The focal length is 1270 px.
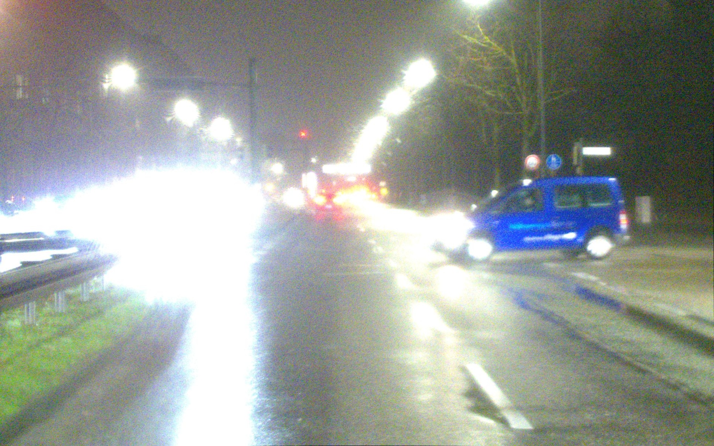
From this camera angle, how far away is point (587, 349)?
1297 centimetres

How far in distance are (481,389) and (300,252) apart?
3205cm

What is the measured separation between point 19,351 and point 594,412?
184 inches

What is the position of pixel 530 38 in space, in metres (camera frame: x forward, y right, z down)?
(58.43, 8.09, -8.20)

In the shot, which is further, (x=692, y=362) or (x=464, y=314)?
(x=464, y=314)

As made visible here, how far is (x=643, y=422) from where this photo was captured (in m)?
8.75

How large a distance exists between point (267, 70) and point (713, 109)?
94.6 ft

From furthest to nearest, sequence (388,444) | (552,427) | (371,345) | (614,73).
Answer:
1. (614,73)
2. (371,345)
3. (552,427)
4. (388,444)

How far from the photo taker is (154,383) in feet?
34.5

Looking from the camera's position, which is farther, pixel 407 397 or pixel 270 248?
pixel 270 248

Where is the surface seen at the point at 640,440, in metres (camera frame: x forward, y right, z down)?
(8.21, 1.85, 1.42)

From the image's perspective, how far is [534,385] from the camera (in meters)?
10.5

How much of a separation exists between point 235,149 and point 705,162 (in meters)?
28.8

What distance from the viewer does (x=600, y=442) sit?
26.5ft

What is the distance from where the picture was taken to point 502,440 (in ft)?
26.7

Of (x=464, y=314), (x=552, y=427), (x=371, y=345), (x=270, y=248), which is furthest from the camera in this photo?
(x=270, y=248)

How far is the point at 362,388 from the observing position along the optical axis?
10.3 metres

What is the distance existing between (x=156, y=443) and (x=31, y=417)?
88 centimetres

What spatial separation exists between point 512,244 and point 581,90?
30023 mm

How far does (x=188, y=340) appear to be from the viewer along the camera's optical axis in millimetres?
13536

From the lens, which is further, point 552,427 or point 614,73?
point 614,73

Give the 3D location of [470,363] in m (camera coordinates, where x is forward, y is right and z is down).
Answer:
(11.63, 1.06, 1.31)

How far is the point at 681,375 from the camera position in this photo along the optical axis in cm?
1102
